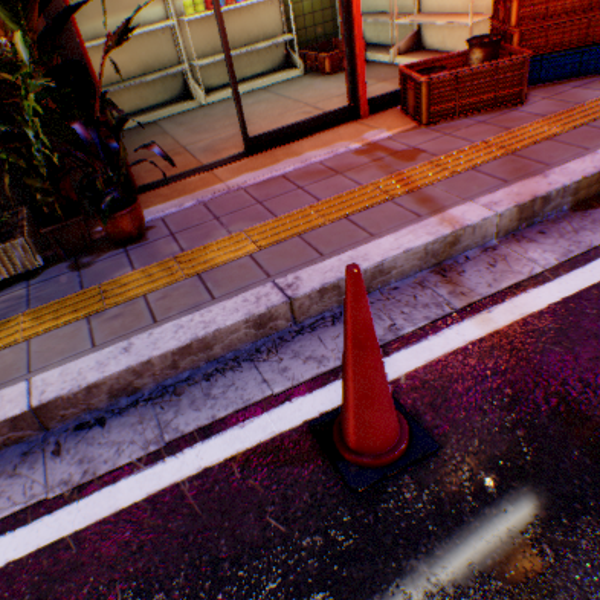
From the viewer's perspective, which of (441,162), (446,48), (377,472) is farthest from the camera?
(446,48)

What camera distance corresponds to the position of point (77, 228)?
132 inches

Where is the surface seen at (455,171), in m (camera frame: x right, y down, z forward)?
(1.08, -0.89, 3.54)

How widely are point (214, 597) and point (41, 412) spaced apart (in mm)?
1235

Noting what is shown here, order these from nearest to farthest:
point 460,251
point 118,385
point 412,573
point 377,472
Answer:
1. point 412,573
2. point 377,472
3. point 118,385
4. point 460,251

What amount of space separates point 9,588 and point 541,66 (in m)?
5.41

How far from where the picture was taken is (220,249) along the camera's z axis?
3.18m

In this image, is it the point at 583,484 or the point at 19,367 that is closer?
the point at 583,484

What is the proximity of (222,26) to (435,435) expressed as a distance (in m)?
3.59

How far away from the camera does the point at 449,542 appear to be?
66.2 inches

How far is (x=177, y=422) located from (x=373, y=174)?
2.40 meters

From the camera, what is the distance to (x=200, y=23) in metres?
6.41

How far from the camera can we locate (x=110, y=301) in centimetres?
287

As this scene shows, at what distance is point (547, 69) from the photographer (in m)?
4.68

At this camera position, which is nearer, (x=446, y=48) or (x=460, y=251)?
(x=460, y=251)

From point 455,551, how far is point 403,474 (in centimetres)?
33

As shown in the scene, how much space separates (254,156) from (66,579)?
146 inches

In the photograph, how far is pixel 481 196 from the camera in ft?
10.5

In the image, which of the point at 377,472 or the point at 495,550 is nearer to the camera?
the point at 495,550

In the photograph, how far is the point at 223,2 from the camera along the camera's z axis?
613 centimetres

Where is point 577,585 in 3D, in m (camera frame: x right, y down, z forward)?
(0.84, 0.87, 1.53)

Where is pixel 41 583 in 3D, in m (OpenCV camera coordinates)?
(-0.97, 1.06, 1.73)

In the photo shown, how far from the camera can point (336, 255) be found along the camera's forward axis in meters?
2.89
